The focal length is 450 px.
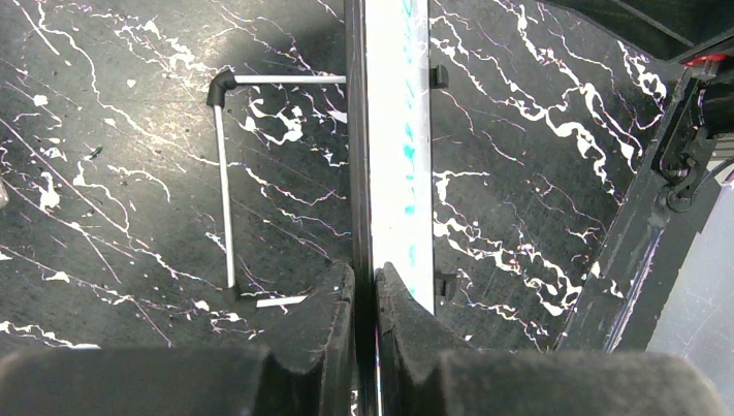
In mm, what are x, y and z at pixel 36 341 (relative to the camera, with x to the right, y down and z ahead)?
(-194, 78, 260)

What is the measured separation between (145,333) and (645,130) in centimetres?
48.9

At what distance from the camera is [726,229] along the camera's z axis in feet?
1.708

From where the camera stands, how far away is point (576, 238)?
1.390 feet

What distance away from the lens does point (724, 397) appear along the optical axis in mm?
538

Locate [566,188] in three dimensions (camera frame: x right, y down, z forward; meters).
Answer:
(0.187, -0.018, 0.415)

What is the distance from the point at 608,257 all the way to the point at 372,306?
1.311ft

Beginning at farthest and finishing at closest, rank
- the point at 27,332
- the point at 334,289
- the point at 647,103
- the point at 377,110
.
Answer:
the point at 647,103, the point at 27,332, the point at 377,110, the point at 334,289

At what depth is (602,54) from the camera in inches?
16.69

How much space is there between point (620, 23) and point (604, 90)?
0.260m

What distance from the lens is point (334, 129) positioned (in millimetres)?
324

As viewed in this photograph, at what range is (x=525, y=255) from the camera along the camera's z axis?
0.400m

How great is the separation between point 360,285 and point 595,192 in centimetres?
37.9

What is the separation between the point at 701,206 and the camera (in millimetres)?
498

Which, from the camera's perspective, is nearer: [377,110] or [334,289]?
[334,289]

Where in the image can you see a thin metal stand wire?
(223,184)

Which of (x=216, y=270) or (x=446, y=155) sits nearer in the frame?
(x=216, y=270)

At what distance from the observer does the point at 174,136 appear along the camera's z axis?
11.15 inches
